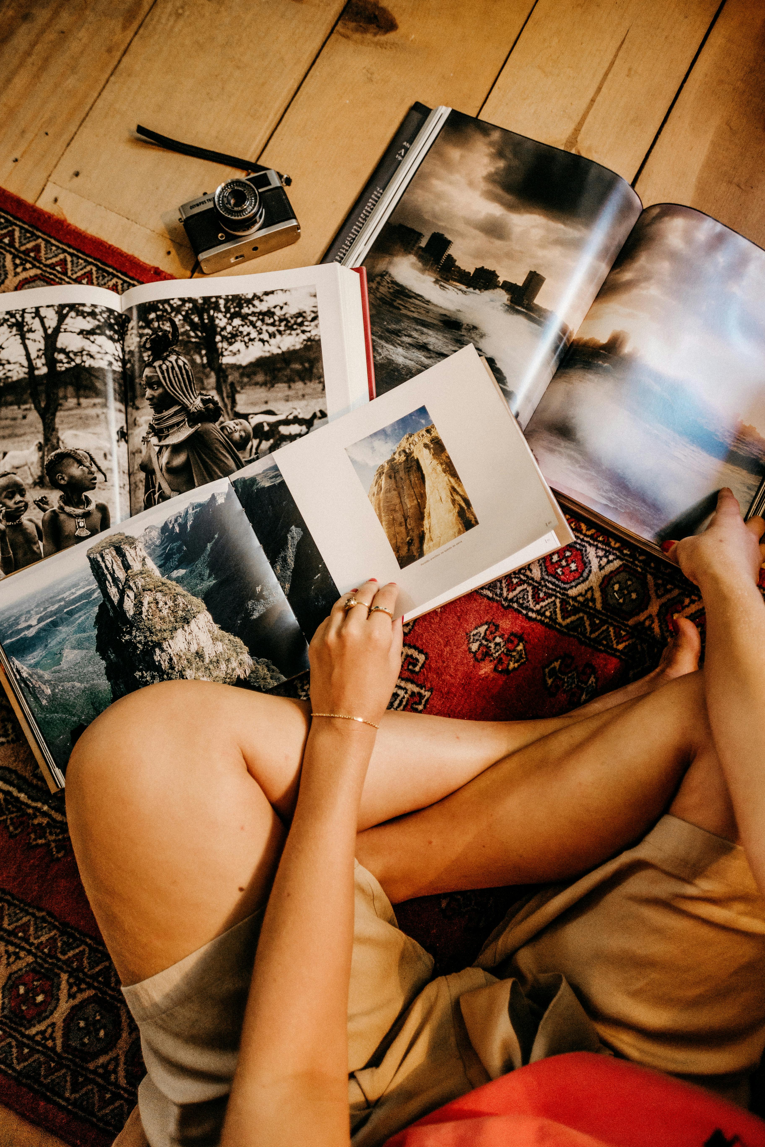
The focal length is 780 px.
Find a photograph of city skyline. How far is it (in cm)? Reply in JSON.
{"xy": [493, 256], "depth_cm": 77.7}
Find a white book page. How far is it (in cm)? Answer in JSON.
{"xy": [434, 484], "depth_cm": 72.4}
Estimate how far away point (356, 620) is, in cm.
67.6
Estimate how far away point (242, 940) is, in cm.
58.6
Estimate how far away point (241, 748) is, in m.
0.619
